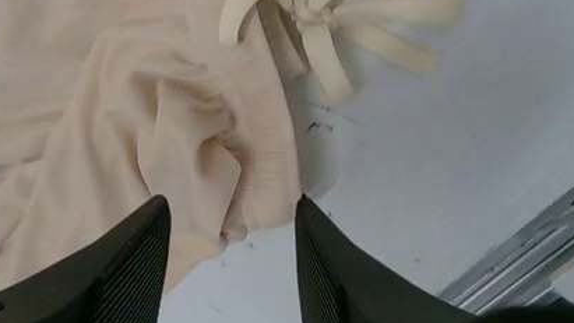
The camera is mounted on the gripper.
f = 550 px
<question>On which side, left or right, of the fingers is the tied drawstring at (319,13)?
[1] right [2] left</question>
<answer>[1]</answer>
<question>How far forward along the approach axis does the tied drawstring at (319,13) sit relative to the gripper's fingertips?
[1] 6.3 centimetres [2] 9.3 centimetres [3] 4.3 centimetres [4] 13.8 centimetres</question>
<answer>[4]</answer>
